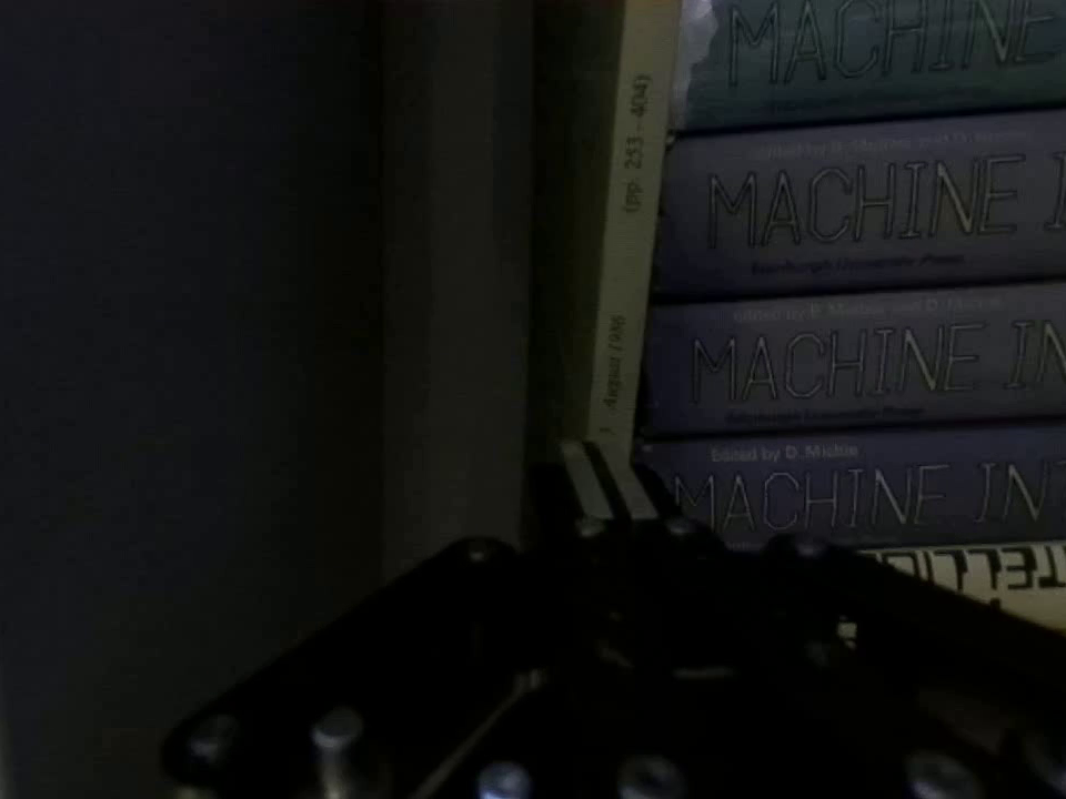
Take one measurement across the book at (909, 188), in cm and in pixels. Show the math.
Actual size ≈ 4.2 cm
Endpoints: (905, 123), (917, 285)
Size in pixels = √((917 − 905)² + (285 − 123)²) = 162 px
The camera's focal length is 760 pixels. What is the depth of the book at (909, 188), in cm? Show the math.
Depth = focal length × actual size ÷ size in pixels = 760 × 4.2 ÷ 162 = 19.7 cm
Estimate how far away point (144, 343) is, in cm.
12.8
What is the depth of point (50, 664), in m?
0.11
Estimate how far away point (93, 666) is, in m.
0.12
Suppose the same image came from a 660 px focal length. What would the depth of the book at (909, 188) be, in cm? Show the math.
Depth = focal length × actual size ÷ size in pixels = 660 × 4.2 ÷ 162 = 17.1 cm
